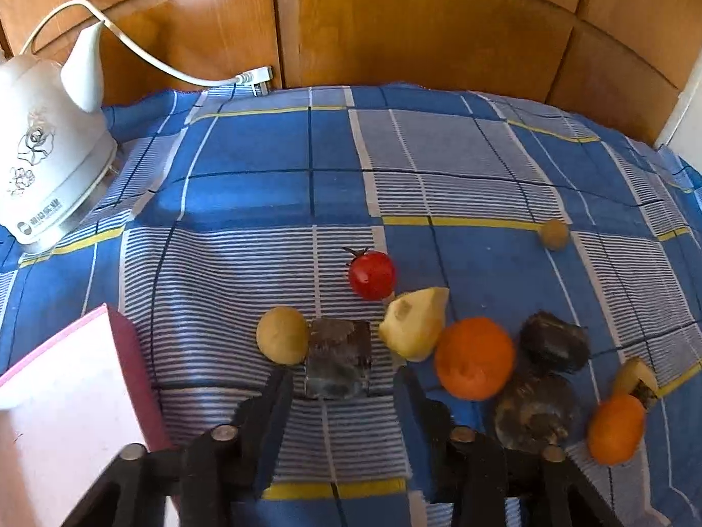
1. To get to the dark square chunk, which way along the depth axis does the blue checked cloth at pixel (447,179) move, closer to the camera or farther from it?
closer
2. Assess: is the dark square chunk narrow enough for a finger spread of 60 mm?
yes
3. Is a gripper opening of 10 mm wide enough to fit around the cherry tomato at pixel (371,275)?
no
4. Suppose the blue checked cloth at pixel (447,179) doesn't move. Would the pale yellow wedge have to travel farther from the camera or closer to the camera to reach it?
farther
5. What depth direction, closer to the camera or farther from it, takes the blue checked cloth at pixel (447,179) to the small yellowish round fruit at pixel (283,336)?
closer
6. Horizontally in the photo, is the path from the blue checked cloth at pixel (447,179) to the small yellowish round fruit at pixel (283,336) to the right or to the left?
left
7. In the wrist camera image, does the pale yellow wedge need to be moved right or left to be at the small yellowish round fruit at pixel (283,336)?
left
